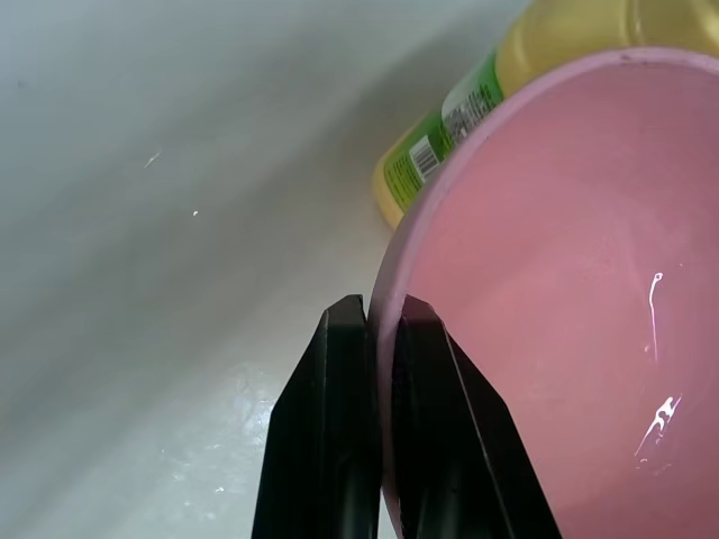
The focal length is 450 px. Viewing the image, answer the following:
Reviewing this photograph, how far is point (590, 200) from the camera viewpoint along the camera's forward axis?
0.134 meters

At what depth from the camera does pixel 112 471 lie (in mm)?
198

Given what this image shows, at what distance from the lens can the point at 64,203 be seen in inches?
8.07

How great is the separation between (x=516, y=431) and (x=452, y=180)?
4.2 cm

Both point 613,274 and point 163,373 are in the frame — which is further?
point 163,373

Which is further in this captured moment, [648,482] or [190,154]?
[190,154]

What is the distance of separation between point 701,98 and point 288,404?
119 mm

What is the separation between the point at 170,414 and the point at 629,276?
200 millimetres

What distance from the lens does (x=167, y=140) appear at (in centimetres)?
22.2

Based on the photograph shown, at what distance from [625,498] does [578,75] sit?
135 millimetres

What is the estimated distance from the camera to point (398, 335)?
0.075 meters

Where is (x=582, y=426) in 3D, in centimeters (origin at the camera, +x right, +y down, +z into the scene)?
(7.6, 5.2, 14.6)

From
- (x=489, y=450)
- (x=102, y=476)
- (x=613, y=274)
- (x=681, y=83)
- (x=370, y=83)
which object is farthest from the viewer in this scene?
(x=370, y=83)

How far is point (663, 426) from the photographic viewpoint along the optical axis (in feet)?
0.495

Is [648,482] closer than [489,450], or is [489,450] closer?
[489,450]

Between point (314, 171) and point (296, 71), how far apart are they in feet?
0.192

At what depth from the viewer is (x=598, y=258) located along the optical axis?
14.2 cm

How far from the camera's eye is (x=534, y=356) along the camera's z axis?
0.460 feet

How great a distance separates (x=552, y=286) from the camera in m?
0.140

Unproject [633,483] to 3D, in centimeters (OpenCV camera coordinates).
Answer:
(9.3, 7.2, 14.6)

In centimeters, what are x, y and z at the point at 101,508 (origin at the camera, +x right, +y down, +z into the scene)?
(-11.2, 10.7, 19.5)

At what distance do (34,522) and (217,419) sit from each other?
8.3 cm

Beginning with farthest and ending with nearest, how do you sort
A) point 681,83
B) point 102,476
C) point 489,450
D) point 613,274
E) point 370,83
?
point 370,83 → point 102,476 → point 613,274 → point 681,83 → point 489,450
